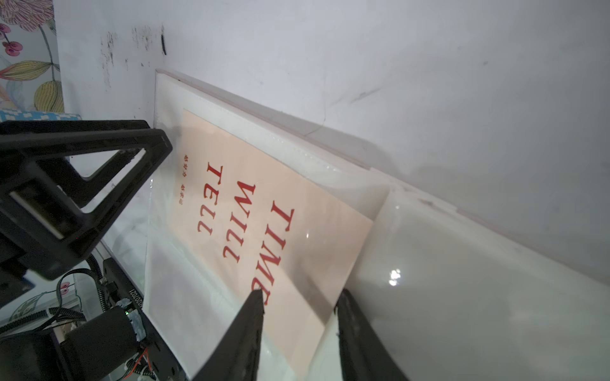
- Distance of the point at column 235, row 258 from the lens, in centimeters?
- 13.7 centimeters
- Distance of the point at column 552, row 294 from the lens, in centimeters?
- 6.6 centimeters
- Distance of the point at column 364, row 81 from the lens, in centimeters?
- 9.0 centimeters
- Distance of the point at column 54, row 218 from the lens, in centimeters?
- 9.9 centimeters
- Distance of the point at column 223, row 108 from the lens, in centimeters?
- 12.2 centimeters
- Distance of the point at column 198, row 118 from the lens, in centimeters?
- 13.7 centimeters
